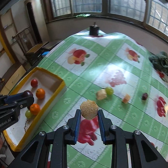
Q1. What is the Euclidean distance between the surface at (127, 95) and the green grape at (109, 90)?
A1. The distance is about 5.7 centimeters.

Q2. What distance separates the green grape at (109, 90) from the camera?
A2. Maybe 22.5 centimeters.

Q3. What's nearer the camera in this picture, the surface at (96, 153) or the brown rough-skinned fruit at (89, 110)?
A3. It's the brown rough-skinned fruit at (89, 110).

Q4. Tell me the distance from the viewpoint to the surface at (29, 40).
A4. Approximately 119.2 centimeters.

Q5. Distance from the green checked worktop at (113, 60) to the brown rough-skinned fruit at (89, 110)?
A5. Estimated: 28.4 centimeters.

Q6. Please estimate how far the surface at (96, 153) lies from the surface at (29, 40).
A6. Around 192.5 centimeters, point to point.

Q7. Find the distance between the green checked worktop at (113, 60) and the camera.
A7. That's 32.8 centimeters.

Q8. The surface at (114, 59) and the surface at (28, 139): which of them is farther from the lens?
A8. It would be the surface at (114, 59).

